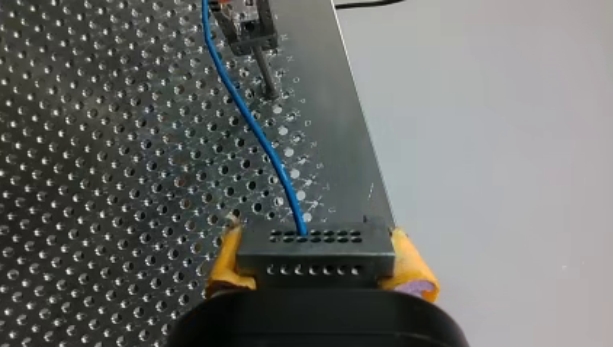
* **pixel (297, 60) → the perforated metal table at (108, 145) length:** 184 millimetres
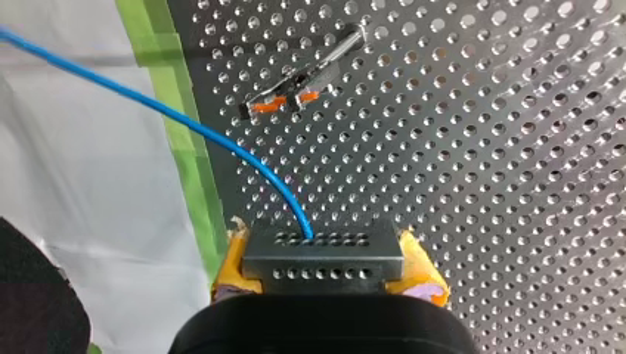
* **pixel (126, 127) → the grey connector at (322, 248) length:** 395 millimetres
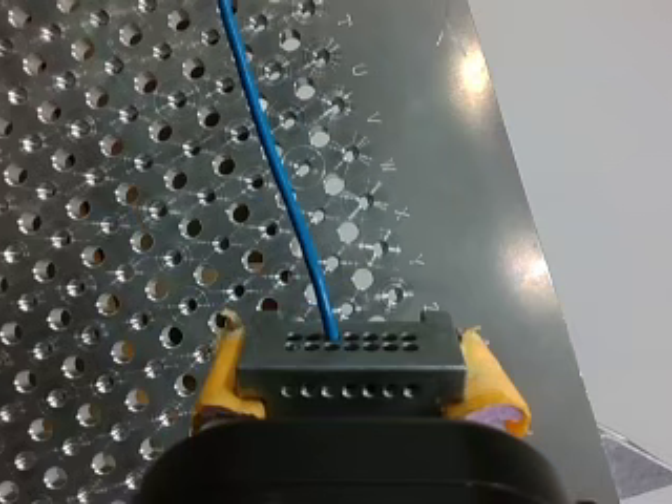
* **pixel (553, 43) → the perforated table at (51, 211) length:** 212 millimetres
